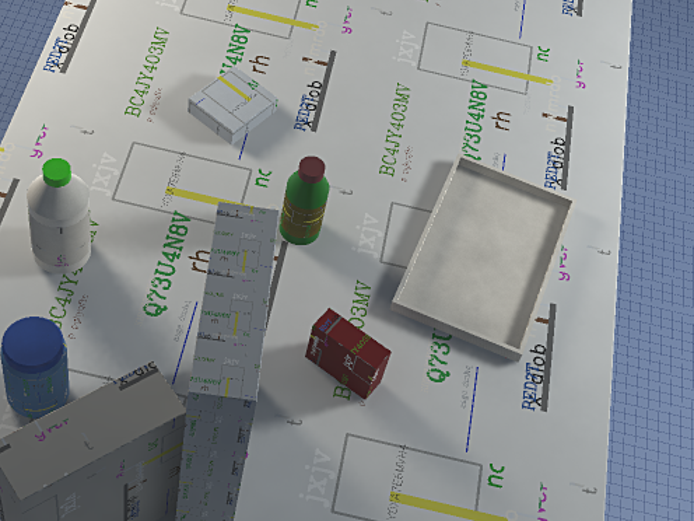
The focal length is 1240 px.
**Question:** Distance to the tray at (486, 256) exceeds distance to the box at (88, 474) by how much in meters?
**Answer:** 0.45

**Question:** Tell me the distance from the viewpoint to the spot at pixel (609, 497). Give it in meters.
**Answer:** 2.19

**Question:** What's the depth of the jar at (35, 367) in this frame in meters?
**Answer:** 1.23

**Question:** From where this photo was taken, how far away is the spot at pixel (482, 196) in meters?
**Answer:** 1.58

